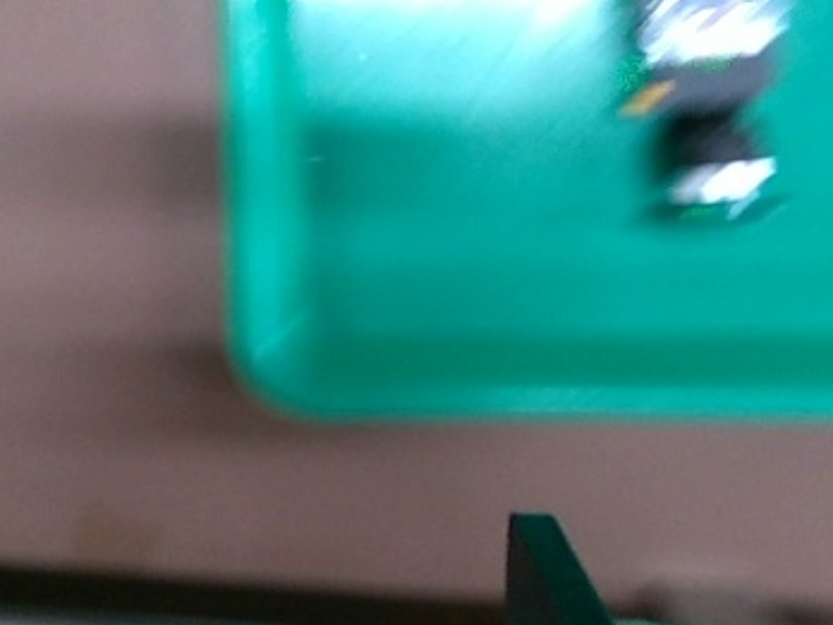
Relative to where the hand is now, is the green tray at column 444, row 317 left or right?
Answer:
right
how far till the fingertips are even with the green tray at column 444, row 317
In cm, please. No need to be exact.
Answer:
15
